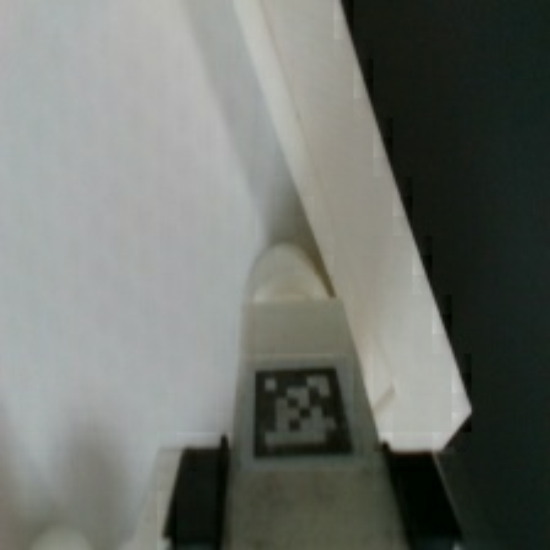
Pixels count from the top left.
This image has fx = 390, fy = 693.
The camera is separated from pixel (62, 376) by 14.9 cm.
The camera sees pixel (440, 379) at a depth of 13.3 cm.
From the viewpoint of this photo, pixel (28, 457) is 15.1 cm away.
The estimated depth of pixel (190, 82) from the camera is 14.0 cm.
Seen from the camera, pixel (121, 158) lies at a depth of 14.1 cm.
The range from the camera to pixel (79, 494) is 15.6 cm.
